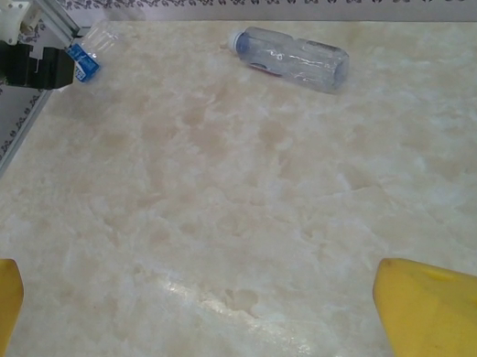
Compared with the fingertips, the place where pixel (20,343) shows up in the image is lower.
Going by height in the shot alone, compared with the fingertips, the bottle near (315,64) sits higher.
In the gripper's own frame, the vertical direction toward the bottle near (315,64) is down.
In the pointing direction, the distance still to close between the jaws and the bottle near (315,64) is 40.5cm.
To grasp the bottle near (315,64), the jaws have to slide right.
